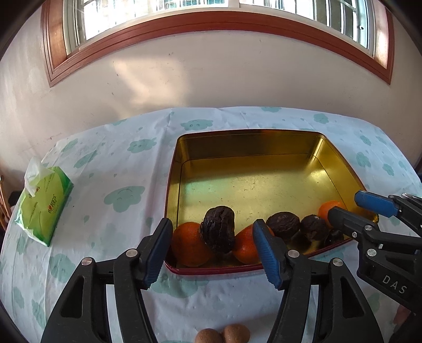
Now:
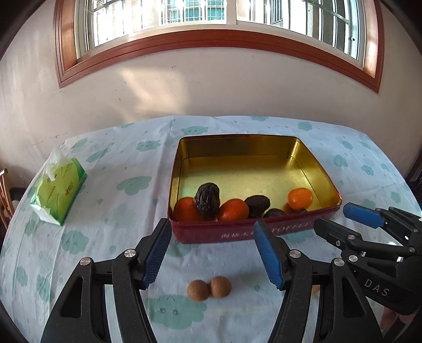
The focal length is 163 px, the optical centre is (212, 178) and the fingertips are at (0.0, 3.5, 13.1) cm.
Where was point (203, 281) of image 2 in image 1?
[215, 330]
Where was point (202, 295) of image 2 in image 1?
out of view
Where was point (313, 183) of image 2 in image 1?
[340, 189]
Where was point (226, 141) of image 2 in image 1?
[236, 138]
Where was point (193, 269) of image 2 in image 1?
[201, 313]
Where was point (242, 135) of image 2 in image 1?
[254, 130]
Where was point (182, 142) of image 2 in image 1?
[181, 141]
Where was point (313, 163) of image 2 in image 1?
[341, 165]
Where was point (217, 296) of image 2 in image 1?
out of view
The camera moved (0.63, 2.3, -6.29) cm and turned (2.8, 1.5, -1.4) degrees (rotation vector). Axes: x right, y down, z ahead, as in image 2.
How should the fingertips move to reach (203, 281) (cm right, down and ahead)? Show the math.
In image 1: (215, 330)
Lens distortion: too large to triangulate
Depth by eye ≈ 14.7 cm
Right of the camera ≈ -0.9 cm
Down from the camera ≈ 10.9 cm
From the fingertips = (right, down, depth) - fingertips = (-0.9, 10.9, 14.7) - (0.0, 3.5, 13.1) = (-0.9, 7.4, 1.6) cm
Is that point where the fingertips would close? no
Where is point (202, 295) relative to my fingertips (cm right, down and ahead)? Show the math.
In image 1: out of view, so can't triangulate
Depth by eye ≈ 13.3 cm
Right of the camera ≈ -1.0 cm
Down from the camera ≈ 11.7 cm
From the fingertips = (right, down, depth) - fingertips = (-1.0, 11.7, 13.3) - (0.0, 3.5, 13.1) = (-1.0, 8.2, 0.2) cm
Is that point where the fingertips would close? no
